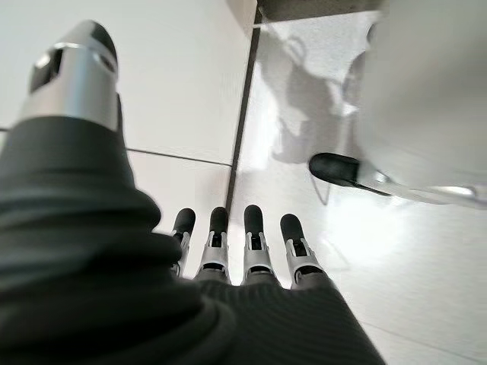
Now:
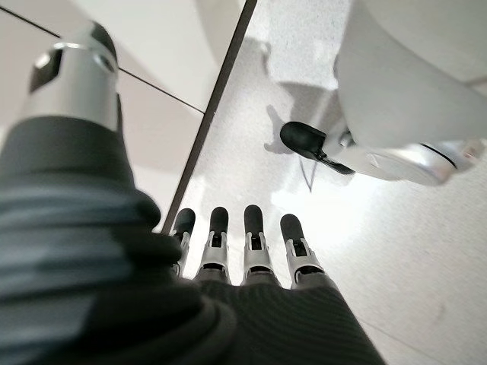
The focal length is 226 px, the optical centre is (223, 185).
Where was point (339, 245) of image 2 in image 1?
[405, 273]
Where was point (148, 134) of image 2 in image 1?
[186, 200]
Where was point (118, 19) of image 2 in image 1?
[149, 114]
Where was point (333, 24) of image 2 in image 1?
[334, 57]
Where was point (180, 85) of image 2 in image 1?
[206, 148]
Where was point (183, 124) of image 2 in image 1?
[213, 181]
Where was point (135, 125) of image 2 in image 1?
[174, 195]
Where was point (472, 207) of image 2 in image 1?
out of view
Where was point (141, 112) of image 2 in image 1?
[177, 183]
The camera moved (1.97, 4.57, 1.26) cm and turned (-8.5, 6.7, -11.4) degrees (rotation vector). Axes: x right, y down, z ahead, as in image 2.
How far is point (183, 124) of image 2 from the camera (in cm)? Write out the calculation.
In image 1: (213, 181)
Lens distortion: small
With the camera's turn undone = (213, 181) rotated by (8.5, -6.7, 11.4) degrees = (190, 142)
Parallax in y = 142 − 124 = 18 px
Pixels from centre = 142 − 185 = -43 px
Depth = (focal length × move down − pixels from centre × move ahead) / parallax = (226 × 4.57 − (-43) × 1.26) / 18 = (1032.82 − (-54.18)) / 18 = 1087 / 18 = 60.4 cm
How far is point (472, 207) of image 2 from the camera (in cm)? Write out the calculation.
In image 1: out of view, so can't triangulate
Estimated depth ≈ 56.9 cm
